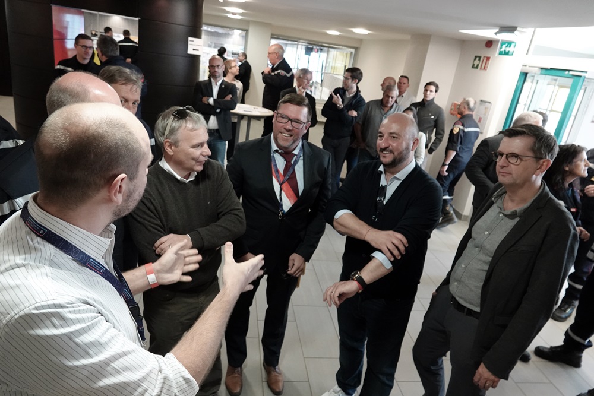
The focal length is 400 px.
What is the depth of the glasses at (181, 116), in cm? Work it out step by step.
Endpoints: (163, 138), (196, 111)
Actual span: about 16.1 cm
Apparent span = sqrt((196 - 163)^2 + (138 - 111)^2) = 43 px
Depth = focal length * actual span / apparent span = 400 * 16.1 / 43 = 149.8 cm
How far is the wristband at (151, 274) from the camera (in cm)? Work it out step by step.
Endpoints: (147, 263), (154, 287)
Actual span: about 7.0 cm
Apparent span = sqrt((154 - 147)^2 + (287 - 263)^2) = 25 px
Depth = focal length * actual span / apparent span = 400 * 7.0 / 25 = 112.0 cm
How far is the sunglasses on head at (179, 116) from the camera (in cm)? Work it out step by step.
Endpoints: (163, 138), (195, 111)
Actual span: about 16.0 cm
Apparent span = sqrt((195 - 163)^2 + (138 - 111)^2) = 42 px
Depth = focal length * actual span / apparent span = 400 * 16.0 / 42 = 152.4 cm
